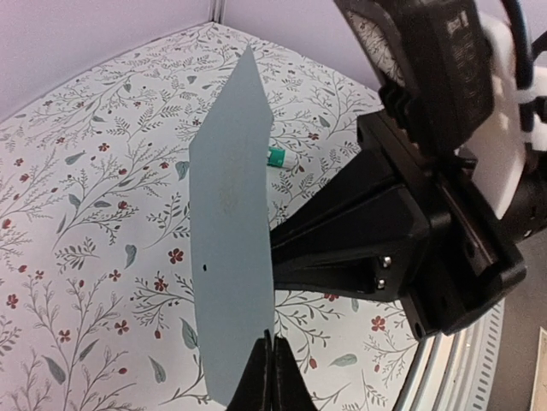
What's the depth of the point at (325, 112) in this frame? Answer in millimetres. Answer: Estimated at 496 mm.
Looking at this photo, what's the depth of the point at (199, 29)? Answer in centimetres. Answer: Roughly 64.7 cm.
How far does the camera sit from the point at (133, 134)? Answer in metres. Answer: Close to 0.382 m.
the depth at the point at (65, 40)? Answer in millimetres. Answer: It's about 401 mm away.
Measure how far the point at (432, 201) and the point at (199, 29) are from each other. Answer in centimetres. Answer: Roughly 74.8 cm.
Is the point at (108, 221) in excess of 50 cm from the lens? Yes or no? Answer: No
